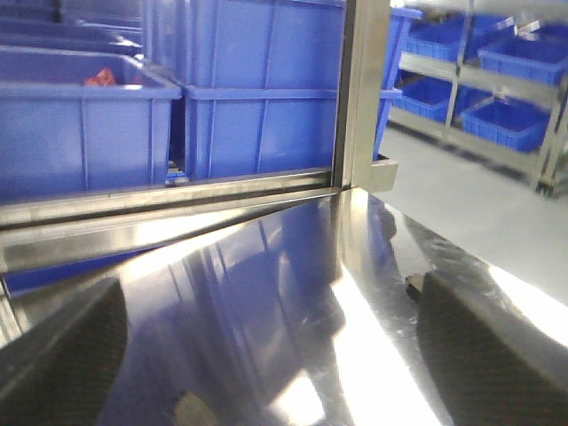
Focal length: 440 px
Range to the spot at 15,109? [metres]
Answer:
0.593 metres.
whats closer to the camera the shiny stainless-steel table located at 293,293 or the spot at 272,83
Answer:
The shiny stainless-steel table located at 293,293.
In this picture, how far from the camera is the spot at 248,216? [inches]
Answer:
30.1 inches.
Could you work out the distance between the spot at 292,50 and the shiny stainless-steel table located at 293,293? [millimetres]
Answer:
435 millimetres.
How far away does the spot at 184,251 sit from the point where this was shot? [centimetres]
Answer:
65.9 centimetres.
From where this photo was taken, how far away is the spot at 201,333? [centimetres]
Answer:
51.1 centimetres.
